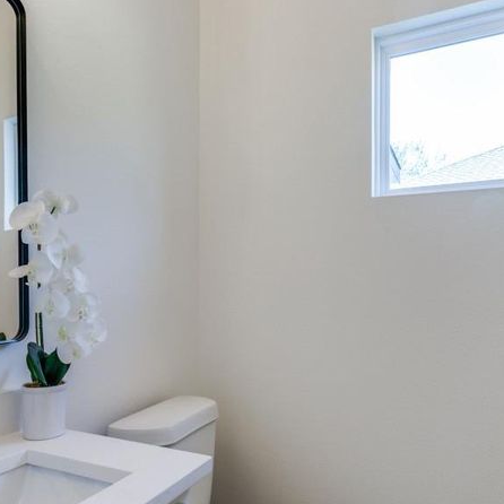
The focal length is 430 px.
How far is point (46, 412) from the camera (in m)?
1.00
